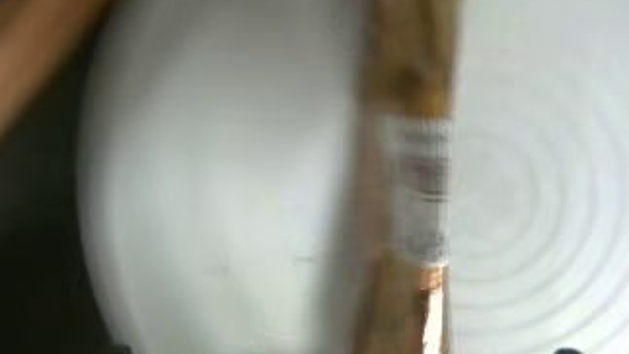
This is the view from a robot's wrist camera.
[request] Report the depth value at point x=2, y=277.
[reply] About 19.3 cm from the camera.
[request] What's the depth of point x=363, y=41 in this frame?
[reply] Depth: 15.7 cm.
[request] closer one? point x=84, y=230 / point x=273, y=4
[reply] Point x=273, y=4, I think.
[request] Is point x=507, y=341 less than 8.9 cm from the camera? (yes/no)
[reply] No
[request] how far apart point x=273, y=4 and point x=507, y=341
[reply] The distance is about 10.4 cm.
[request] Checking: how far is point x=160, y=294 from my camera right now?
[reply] Looks like 16.8 cm.
